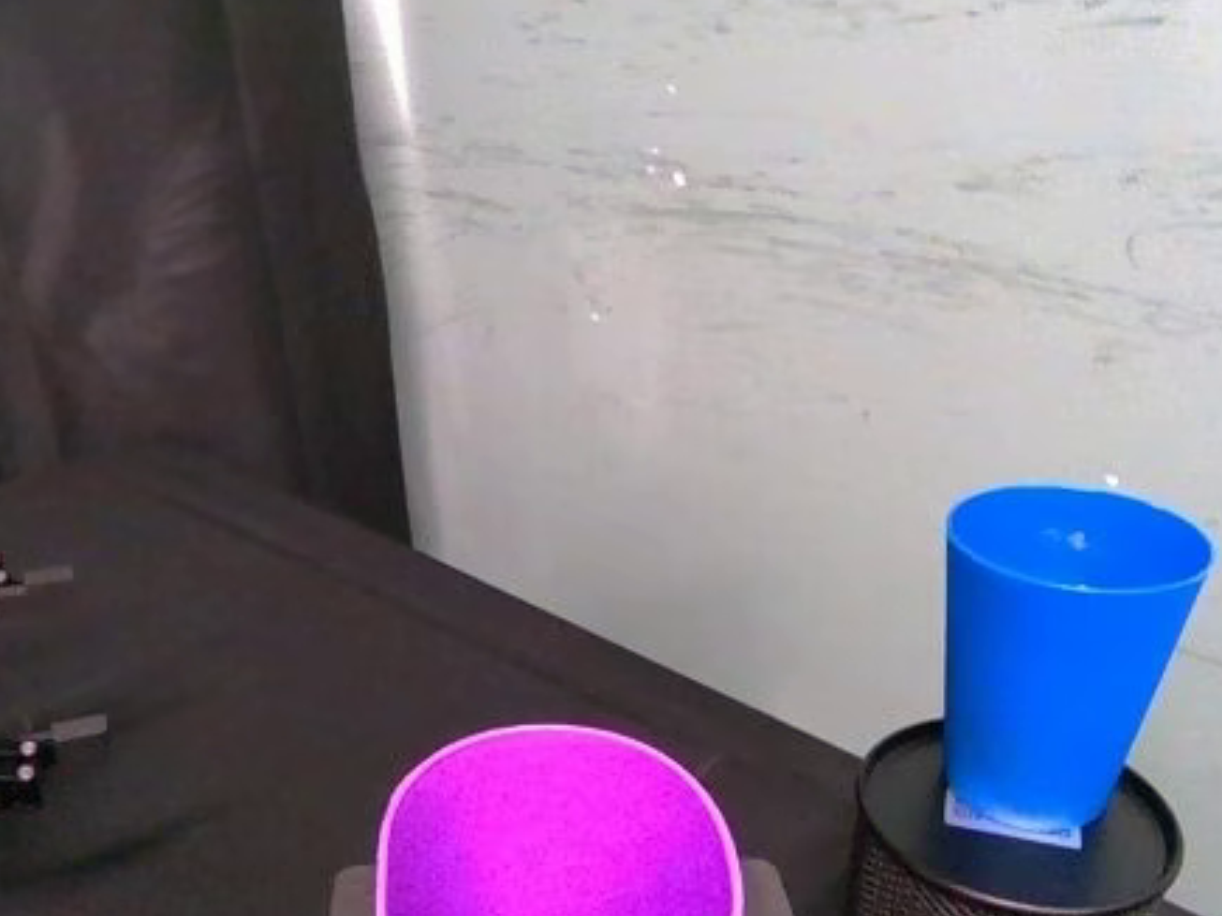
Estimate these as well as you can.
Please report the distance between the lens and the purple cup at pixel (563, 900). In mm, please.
172mm

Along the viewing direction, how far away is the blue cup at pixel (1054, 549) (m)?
0.316m

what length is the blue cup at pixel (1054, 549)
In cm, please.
9.4cm

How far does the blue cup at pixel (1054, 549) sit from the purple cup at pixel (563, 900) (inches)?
8.5in

